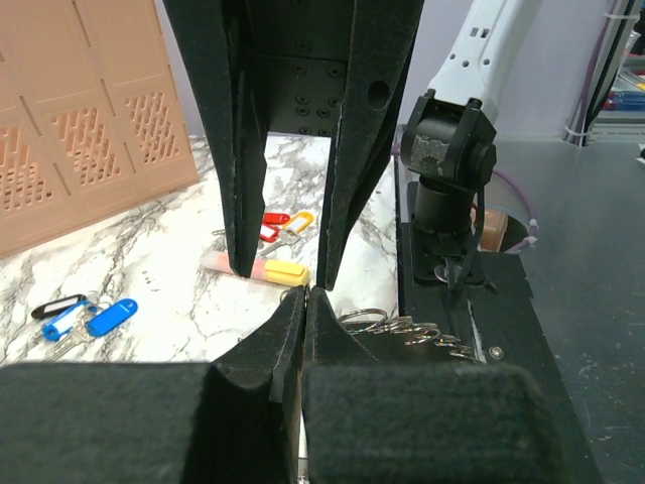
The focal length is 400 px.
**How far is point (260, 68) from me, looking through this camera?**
15.9 cm

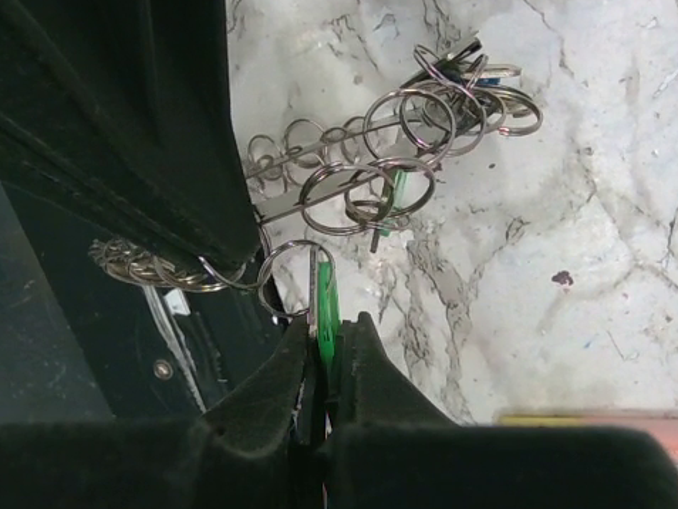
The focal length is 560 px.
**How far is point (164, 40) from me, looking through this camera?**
10.1 cm

